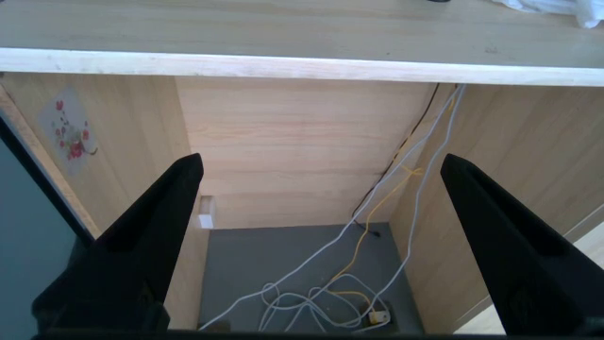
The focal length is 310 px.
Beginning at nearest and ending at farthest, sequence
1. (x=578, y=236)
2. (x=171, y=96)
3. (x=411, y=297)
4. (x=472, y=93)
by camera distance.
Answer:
(x=578, y=236) < (x=171, y=96) < (x=472, y=93) < (x=411, y=297)

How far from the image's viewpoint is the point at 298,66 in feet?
0.877

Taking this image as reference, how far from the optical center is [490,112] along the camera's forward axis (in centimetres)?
75.7

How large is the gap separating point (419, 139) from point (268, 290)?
71.2 cm

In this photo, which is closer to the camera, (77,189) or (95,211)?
(77,189)

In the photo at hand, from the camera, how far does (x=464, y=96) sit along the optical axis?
0.833 meters

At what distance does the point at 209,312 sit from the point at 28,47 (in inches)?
38.17

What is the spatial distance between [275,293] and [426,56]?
0.976m

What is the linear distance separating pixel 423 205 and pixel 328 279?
41.9 centimetres

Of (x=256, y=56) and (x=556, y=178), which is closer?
(x=256, y=56)

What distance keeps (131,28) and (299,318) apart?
99.0 cm

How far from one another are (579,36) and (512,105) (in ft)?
1.187

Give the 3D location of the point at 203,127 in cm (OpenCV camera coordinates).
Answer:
(-28.0, -14.8, 86.7)

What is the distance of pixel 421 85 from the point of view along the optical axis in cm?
86.2

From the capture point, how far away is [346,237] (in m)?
1.247

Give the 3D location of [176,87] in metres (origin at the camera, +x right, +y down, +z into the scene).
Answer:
(-0.316, -0.231, 0.773)

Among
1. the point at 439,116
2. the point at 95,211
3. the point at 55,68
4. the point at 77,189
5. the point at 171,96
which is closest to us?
the point at 55,68

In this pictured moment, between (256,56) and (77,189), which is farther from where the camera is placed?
(77,189)

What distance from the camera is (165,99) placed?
2.276ft

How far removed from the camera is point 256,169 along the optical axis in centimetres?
101.3

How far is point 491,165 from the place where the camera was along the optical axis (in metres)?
0.762

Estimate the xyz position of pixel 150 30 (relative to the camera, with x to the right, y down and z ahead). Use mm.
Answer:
(-138, -134, 278)

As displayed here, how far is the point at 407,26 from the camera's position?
1.095ft
